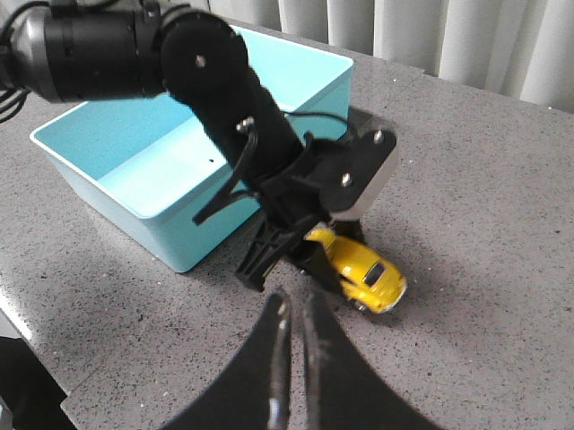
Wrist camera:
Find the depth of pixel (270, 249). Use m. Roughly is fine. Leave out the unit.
0.34
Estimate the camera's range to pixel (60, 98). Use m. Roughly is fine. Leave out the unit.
0.26
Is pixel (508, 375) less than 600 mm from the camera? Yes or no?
yes
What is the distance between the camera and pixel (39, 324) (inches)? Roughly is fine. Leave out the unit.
18
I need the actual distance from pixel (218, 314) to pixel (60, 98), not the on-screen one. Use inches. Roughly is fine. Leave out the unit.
10
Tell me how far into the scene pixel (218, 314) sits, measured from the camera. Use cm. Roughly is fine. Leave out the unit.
43
